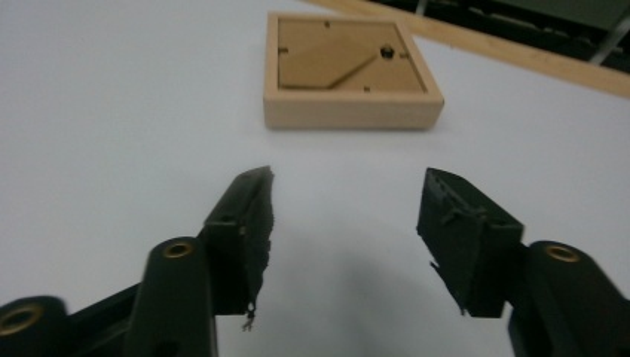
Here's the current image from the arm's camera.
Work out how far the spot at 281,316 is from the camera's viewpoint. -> 15.0 cm.
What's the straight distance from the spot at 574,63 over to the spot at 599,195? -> 22.1 cm.
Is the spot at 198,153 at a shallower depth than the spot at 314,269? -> No.
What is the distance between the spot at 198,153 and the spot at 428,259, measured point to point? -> 15.2 cm.
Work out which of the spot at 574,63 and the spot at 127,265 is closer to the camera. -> The spot at 127,265.
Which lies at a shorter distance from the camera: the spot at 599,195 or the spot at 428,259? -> The spot at 428,259.
